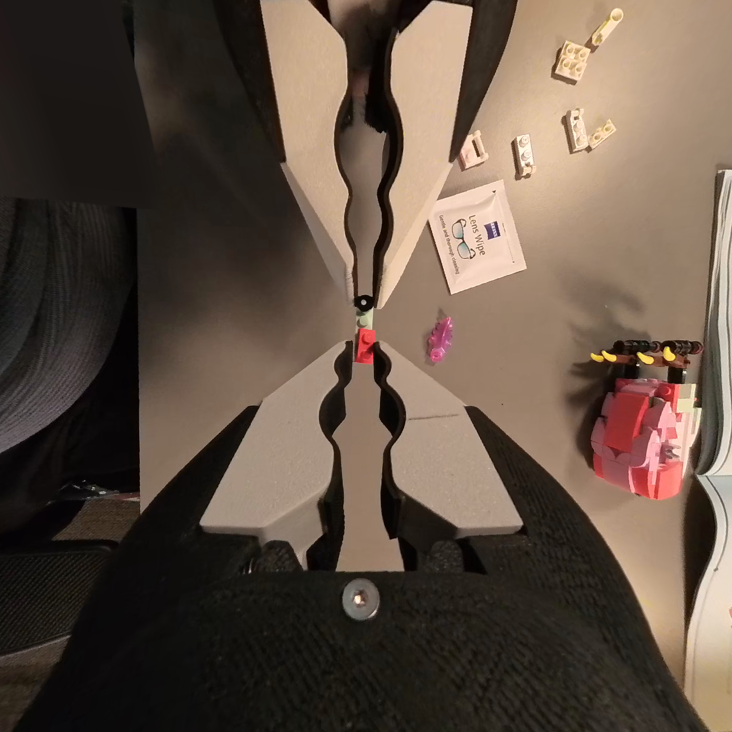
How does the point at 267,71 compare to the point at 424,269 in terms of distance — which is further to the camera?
the point at 424,269

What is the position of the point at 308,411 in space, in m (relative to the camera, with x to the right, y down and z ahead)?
(-0.017, 0.013, 0.093)

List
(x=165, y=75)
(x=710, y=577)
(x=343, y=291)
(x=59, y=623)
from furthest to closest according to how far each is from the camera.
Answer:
(x=59, y=623), (x=710, y=577), (x=165, y=75), (x=343, y=291)

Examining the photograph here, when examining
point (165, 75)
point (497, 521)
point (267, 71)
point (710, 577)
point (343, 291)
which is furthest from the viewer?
point (710, 577)

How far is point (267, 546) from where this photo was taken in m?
0.06

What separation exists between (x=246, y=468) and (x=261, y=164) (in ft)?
0.61

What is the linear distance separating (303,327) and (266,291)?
3.1 centimetres

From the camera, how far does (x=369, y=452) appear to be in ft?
0.67

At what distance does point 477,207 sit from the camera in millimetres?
200

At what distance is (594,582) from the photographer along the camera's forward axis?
55 mm

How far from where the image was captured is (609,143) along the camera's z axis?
20.5 centimetres

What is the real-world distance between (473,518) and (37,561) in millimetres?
371

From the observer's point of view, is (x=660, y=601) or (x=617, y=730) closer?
(x=617, y=730)

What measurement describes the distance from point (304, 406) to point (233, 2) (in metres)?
0.12

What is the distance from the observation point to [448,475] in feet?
0.24

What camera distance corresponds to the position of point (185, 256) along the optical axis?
0.629 feet

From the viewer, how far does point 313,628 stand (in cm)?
4.6

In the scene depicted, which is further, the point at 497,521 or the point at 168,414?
the point at 168,414

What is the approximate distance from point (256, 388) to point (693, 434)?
26.7cm

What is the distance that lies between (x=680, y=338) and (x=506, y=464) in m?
0.22

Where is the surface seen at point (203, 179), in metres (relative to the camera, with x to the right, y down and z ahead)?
(-0.094, -0.108, 0.191)

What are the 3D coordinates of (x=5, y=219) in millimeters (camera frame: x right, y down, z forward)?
(-187, -75, 169)

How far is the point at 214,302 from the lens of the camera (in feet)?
0.64
